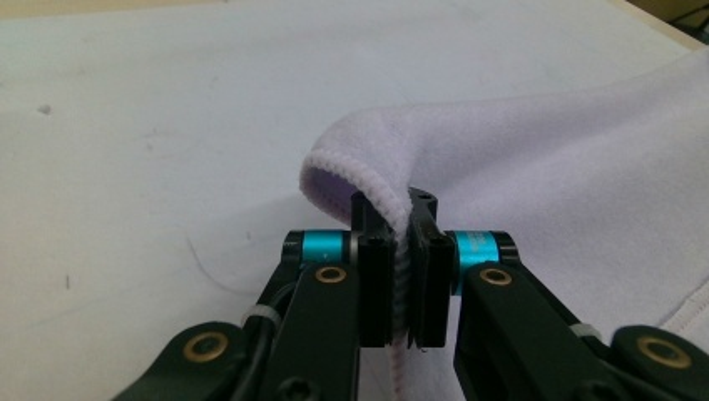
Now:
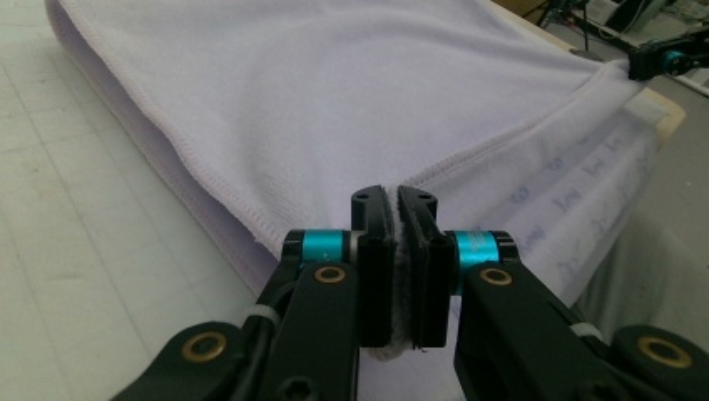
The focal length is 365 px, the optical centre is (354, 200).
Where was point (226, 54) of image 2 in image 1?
hidden
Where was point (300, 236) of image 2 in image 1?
on the gripper
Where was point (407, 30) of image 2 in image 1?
out of view
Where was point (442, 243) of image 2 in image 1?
on the gripper
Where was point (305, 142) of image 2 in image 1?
out of view
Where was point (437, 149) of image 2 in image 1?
out of view
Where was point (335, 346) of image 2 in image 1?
on the gripper
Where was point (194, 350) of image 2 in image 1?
on the gripper
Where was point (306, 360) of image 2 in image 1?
on the gripper
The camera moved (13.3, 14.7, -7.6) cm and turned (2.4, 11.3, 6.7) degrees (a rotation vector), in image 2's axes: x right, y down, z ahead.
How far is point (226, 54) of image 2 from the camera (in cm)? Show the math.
In image 1: hidden, so can't triangulate
Estimated depth ≈ 21.4 cm
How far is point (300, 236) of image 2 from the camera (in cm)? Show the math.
In image 1: it moves with the camera, so can't triangulate
Estimated depth ≈ 8.4 cm
